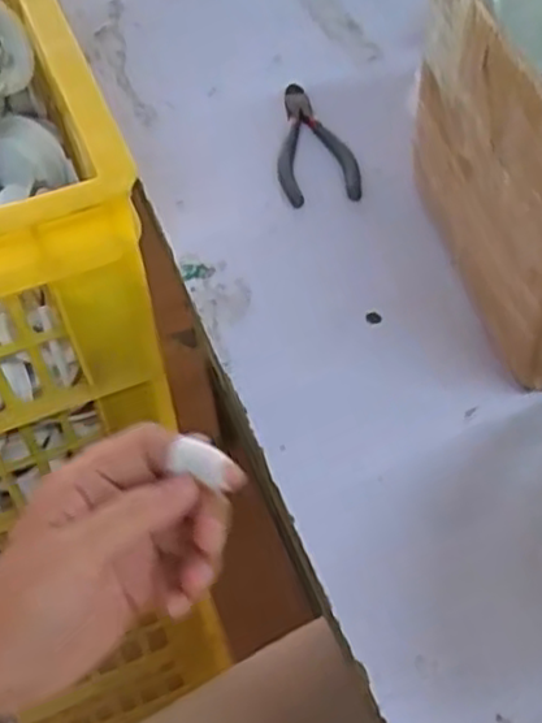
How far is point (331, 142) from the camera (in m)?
0.564
